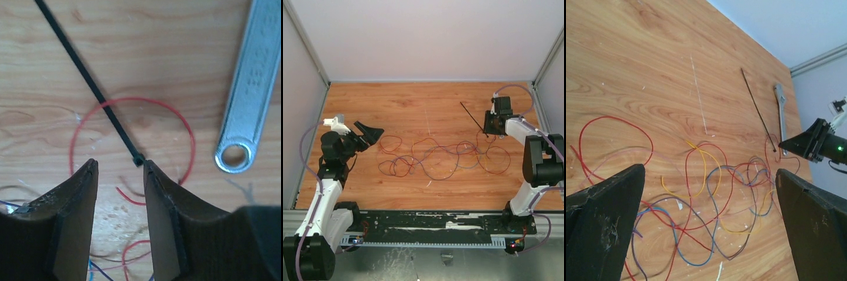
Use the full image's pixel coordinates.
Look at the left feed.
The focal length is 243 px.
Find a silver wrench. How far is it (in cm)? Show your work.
Position in the image: (254, 79)
Edges: (233, 72), (274, 82)
Apparent size = sqrt((274 - 233)^2 + (82 - 72)^2) = 42 px
Physical size ≈ 2.5 cm
Depth = focal length * physical size / apparent size = 243 * 2.5 / 42 = 14.5 cm
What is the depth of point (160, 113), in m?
0.167
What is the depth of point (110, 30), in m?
0.156
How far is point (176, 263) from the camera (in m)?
0.066
